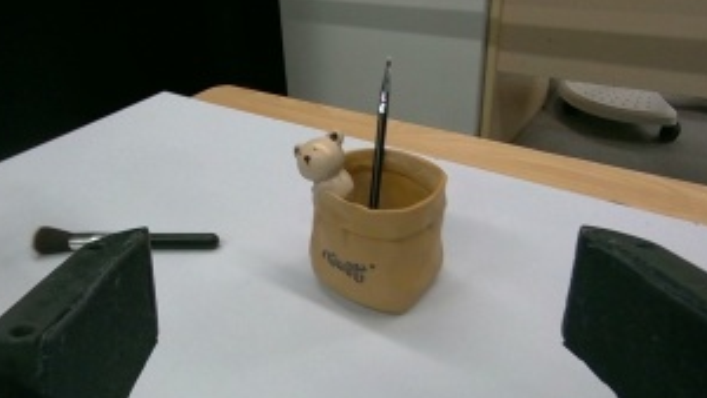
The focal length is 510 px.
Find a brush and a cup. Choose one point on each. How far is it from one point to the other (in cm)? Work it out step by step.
Brush: pixel (53, 239), depth ≈ 39.4 cm
Cup: pixel (375, 250), depth ≈ 28.4 cm
Offset across the image ≈ 23.5 cm
Depth offset = 39.4 − 28.4 = 11.0 cm
Total distance = √(offset across the image² + depth offset²) = √(23.5² + 11.0²) = 25.9 cm
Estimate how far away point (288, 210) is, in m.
0.419
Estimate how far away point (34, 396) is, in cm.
6.3
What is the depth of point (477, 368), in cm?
27.3
